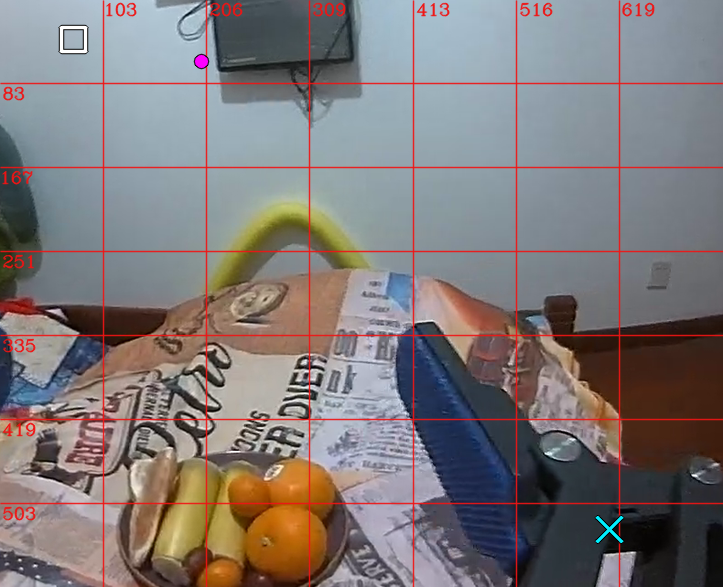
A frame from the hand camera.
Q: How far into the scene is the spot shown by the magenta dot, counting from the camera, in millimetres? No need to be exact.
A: Approximately 1521 millimeters.
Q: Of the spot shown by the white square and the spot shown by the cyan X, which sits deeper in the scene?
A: The spot shown by the white square is deeper.
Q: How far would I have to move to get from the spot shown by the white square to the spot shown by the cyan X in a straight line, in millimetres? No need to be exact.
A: Looks like 1873 millimeters.
